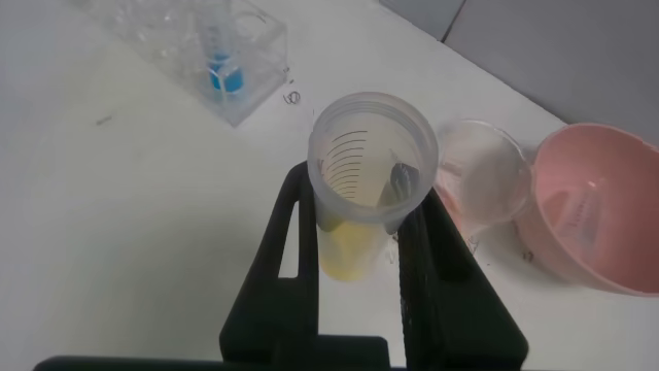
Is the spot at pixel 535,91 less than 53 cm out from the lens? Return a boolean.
True

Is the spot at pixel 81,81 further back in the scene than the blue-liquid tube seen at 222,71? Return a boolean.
True

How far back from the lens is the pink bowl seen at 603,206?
32.5 cm

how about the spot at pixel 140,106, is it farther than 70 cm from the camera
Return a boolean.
False

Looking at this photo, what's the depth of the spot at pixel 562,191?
33.3 cm

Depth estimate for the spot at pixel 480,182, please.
28.9 cm

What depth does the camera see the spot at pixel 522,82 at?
38.9 cm

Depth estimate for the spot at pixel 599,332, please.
29.9 cm

